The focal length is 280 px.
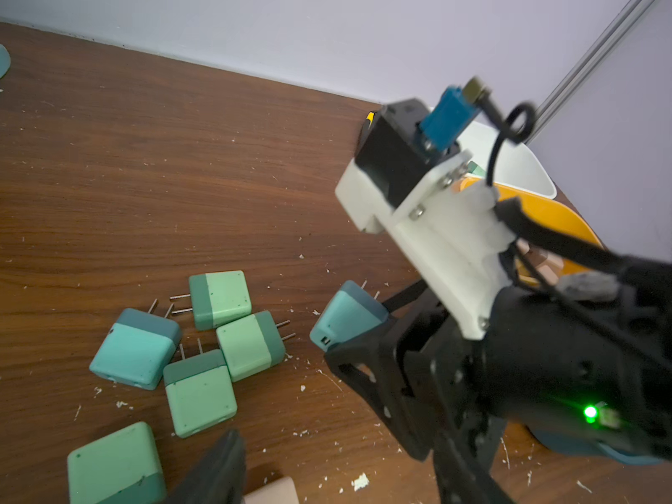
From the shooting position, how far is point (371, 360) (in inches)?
5.06

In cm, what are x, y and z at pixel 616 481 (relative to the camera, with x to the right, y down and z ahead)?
(30.0, 22.9, 28.4)

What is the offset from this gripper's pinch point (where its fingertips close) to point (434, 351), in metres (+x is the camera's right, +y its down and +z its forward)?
(0.037, -0.023, 0.012)

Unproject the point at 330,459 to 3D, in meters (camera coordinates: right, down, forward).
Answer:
(-0.005, 0.155, 0.214)

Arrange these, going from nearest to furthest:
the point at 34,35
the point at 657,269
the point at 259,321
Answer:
the point at 657,269, the point at 259,321, the point at 34,35

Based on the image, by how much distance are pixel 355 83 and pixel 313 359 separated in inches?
20.94

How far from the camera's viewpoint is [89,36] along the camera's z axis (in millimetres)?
427

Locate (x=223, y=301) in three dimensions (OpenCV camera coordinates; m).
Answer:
(-0.094, 0.040, 0.233)

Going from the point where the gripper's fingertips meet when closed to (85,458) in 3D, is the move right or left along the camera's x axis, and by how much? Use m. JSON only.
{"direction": "left", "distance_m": 0.142}

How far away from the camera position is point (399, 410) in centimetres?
12.3

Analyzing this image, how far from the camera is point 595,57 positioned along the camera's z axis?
656 millimetres

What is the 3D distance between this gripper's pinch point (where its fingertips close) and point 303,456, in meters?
0.153

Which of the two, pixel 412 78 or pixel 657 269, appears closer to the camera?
pixel 657 269

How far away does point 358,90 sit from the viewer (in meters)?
0.603

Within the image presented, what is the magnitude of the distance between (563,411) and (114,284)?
30.4 centimetres

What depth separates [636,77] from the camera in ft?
1.953

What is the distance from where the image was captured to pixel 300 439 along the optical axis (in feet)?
0.709

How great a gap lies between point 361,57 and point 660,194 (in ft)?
2.008

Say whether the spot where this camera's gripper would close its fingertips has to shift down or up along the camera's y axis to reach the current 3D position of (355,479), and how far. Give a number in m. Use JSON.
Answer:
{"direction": "down", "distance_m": 0.111}

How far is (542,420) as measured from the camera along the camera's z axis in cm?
9.9

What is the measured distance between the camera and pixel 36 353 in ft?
0.640

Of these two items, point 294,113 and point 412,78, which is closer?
point 294,113

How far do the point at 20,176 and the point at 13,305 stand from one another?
12.9 cm

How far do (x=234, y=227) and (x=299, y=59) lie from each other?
0.375 m

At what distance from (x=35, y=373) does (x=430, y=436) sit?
25.9cm

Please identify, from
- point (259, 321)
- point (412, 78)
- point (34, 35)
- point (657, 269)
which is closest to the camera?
point (657, 269)
